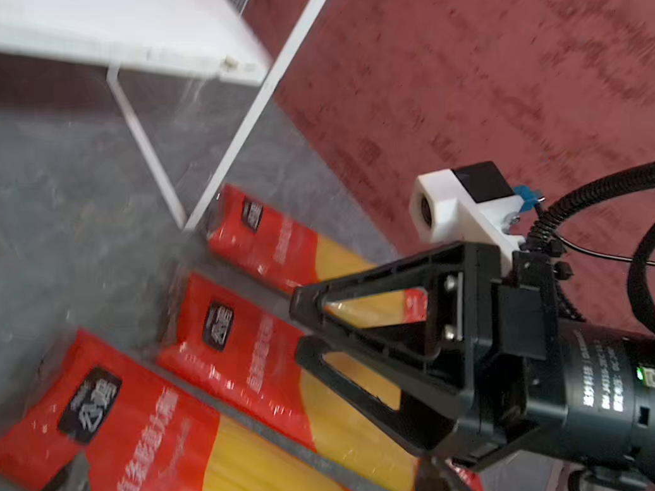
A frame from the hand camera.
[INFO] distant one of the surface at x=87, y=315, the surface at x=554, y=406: The surface at x=87, y=315
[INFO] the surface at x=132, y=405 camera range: 0.23 metres
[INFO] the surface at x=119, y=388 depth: 0.23 metres
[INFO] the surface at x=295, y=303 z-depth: 0.20 metres
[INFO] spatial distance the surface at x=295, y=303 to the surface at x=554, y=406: 0.10 metres
